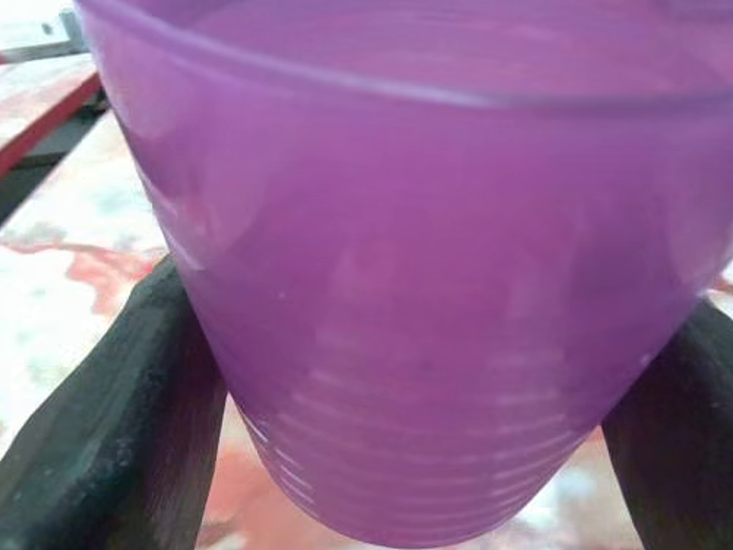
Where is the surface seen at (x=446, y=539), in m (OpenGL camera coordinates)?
(0.012, -0.040, -0.092)

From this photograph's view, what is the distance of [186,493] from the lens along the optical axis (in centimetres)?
7.0

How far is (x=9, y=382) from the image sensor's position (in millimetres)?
245

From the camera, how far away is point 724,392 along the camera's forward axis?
0.205ft

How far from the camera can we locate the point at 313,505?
96 mm

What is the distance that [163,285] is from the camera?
0.245ft

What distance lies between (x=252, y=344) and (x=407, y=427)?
19 millimetres

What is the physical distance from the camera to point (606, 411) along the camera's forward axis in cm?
7.7

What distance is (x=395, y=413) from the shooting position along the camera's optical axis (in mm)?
62

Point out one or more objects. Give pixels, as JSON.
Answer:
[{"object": "cup", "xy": [451, 266]}]

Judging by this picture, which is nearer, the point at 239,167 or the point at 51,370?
the point at 239,167

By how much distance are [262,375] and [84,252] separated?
11.56 inches

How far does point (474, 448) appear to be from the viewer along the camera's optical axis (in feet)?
0.224

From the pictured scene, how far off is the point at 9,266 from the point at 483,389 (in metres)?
0.331

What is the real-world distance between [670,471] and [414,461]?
3.0 centimetres

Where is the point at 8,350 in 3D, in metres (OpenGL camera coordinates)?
(-0.158, -0.033, -0.262)

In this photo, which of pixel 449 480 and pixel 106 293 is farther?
pixel 106 293

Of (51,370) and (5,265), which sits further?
(5,265)
